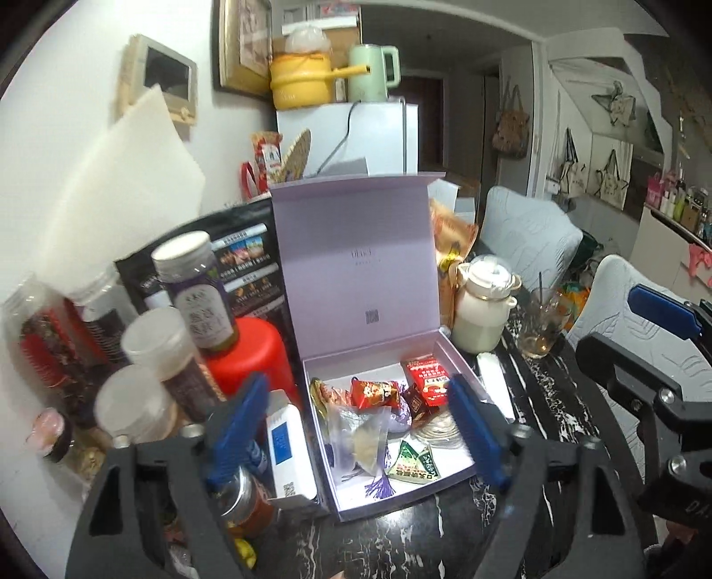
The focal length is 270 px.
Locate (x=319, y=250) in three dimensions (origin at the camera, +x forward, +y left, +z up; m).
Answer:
(0.356, 0.046, 0.068)

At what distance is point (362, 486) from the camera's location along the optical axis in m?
0.275

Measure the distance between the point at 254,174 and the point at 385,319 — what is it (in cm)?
67.3

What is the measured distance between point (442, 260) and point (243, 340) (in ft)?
1.006

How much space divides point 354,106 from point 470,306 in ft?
2.661

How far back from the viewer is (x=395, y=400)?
322 millimetres

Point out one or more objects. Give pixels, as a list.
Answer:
- clear sachet (361, 439)

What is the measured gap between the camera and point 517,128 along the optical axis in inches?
60.20

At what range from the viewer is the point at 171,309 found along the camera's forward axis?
18.8 cm

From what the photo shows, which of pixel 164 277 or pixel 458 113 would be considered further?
pixel 458 113

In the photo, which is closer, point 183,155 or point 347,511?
point 347,511

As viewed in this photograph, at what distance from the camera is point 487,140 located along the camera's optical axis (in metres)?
2.391

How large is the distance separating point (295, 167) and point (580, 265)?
2.053 m

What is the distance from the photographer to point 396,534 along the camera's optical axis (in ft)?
0.733

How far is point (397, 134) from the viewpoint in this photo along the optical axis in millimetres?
850

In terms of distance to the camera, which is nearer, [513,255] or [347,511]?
[347,511]

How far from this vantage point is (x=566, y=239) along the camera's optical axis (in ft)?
1.594

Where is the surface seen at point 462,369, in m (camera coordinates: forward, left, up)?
(0.373, -0.159, -0.101)
